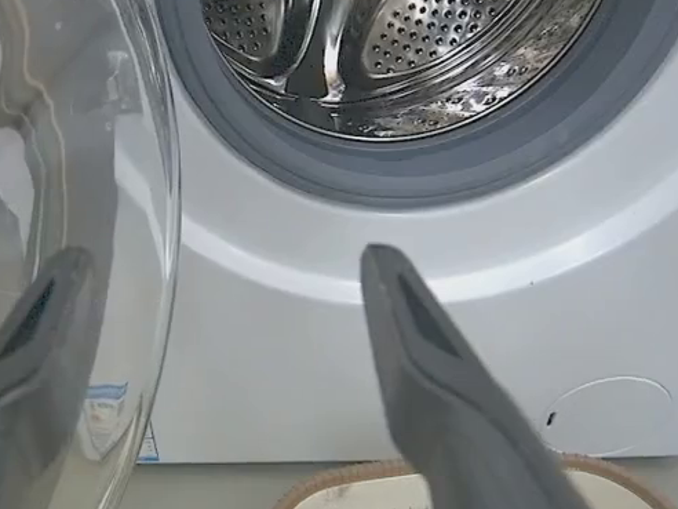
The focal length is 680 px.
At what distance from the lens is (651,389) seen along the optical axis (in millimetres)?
644

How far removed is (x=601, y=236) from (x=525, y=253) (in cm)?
5.6

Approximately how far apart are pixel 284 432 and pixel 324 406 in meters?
0.052

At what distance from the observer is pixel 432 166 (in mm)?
519

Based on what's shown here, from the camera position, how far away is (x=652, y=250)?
0.546 m

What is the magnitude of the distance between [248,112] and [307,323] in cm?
18.8

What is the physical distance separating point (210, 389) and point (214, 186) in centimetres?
20.5

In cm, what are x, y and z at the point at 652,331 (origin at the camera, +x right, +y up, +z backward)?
(25.6, -6.4, -59.8)

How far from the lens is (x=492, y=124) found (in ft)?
1.694

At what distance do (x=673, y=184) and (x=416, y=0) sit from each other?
404mm

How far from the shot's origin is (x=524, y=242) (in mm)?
552

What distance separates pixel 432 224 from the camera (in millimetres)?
537

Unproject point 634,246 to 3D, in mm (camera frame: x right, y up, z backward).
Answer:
(220, 6, -541)

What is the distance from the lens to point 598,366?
24.37 inches

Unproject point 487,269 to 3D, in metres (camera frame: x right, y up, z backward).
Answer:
(0.116, -0.012, -0.563)

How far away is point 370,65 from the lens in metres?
0.853

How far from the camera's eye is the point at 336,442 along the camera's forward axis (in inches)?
26.11

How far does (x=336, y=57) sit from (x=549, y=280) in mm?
426
